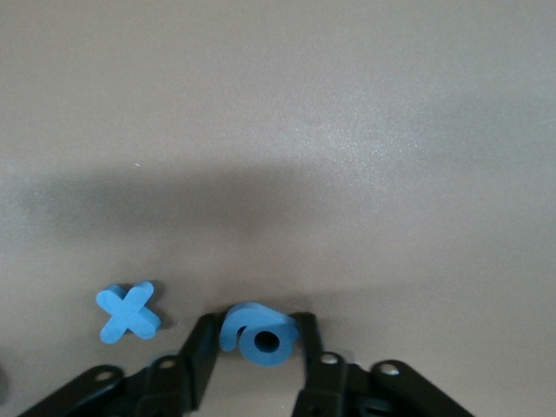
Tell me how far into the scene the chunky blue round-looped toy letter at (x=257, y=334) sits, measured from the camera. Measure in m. 0.153 metres
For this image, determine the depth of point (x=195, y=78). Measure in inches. 5.7 inches
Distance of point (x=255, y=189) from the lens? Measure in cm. 14.9 centimetres
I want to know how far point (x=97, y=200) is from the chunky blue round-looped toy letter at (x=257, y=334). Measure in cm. 9.3 centimetres
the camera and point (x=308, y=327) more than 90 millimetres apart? yes
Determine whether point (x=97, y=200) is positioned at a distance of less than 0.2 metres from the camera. yes
